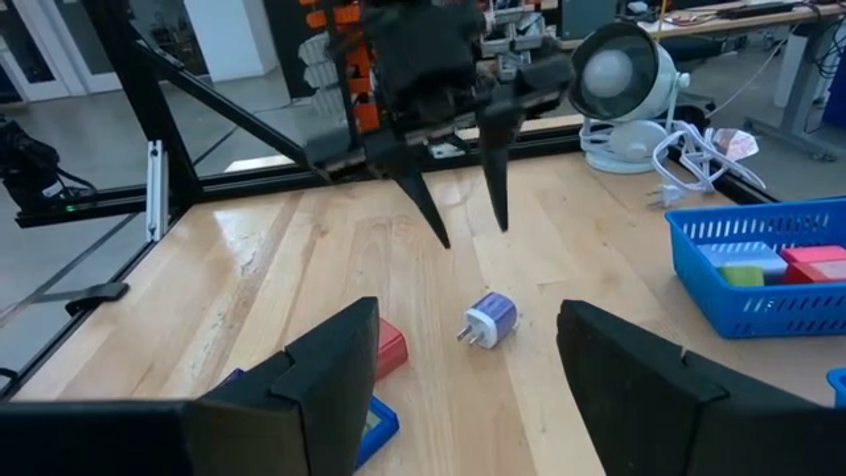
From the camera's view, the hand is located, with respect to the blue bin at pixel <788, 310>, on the left.
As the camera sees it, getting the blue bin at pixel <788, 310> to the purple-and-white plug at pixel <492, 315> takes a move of 8 in to the left, 0 in down and 2 in forward.
